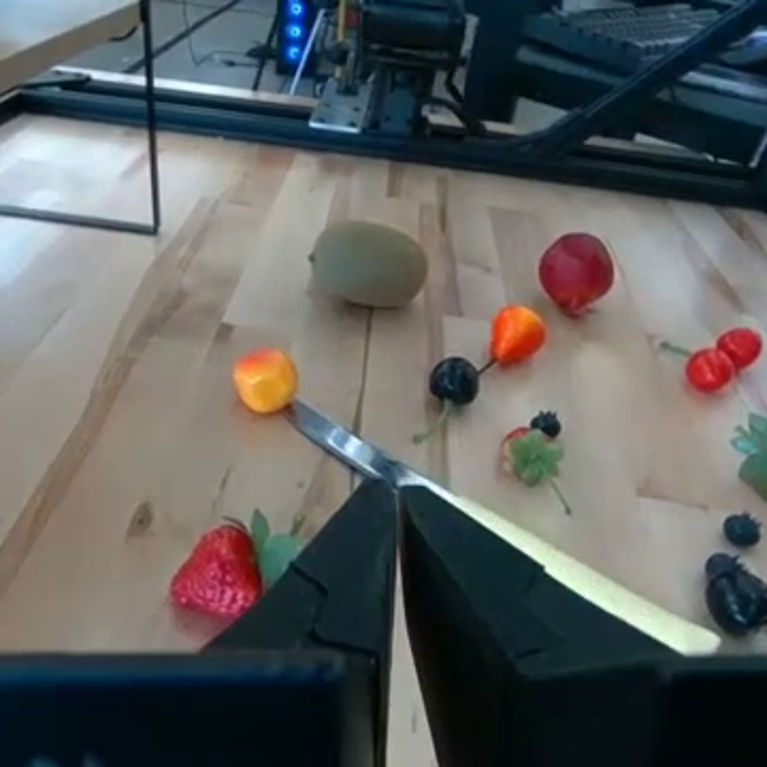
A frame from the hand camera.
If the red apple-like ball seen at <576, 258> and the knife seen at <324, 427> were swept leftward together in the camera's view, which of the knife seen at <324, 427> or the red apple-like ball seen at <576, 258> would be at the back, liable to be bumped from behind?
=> The red apple-like ball
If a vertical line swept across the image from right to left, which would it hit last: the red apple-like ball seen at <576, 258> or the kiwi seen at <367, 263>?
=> The kiwi
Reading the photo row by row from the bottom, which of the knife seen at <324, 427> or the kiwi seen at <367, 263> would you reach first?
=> The knife
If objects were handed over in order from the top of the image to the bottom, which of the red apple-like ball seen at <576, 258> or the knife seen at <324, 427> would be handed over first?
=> The red apple-like ball
